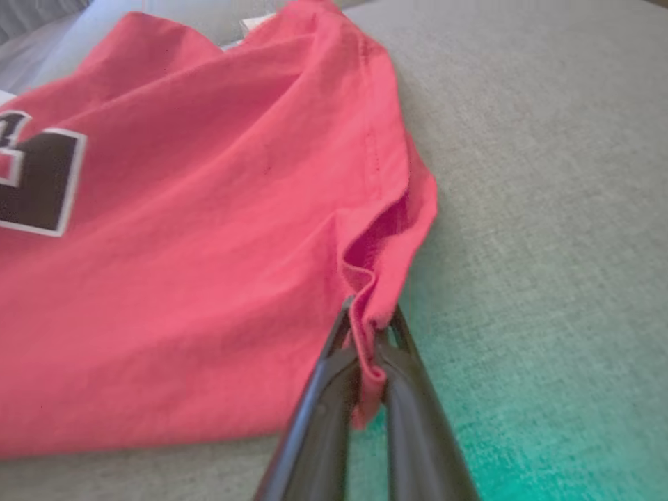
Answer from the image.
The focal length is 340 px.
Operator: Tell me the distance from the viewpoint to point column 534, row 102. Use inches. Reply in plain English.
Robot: Seen from the camera, point column 534, row 102 lies at a depth of 7.0 in.
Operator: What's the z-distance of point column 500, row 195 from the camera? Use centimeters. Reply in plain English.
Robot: Measured from the camera, point column 500, row 195 is 13.9 cm away.
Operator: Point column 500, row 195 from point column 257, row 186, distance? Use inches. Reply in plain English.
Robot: The estimated distance from point column 257, row 186 to point column 500, row 195 is 4.3 in.
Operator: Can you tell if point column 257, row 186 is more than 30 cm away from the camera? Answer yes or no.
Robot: No
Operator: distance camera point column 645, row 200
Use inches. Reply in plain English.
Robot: The distance from the camera to point column 645, row 200 is 4.8 in.
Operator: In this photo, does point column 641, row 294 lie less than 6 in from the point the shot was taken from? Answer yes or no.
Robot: Yes
